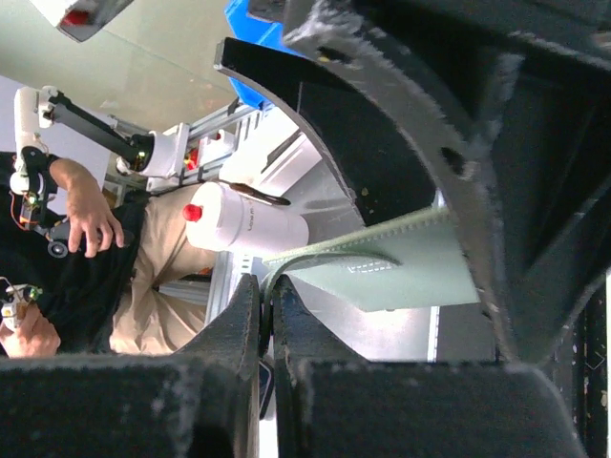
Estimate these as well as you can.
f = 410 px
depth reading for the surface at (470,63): 8 cm
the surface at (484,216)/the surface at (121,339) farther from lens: The surface at (121,339)
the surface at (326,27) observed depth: 6 cm
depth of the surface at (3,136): 173 cm
